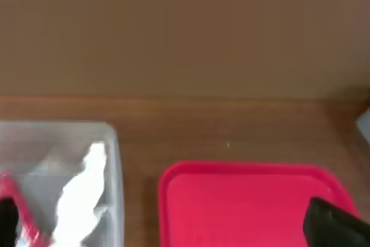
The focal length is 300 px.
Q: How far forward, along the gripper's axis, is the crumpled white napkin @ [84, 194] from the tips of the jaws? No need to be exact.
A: 20 cm
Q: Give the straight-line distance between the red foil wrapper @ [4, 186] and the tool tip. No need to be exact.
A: 32 cm
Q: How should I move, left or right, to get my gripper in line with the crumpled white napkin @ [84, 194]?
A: Left
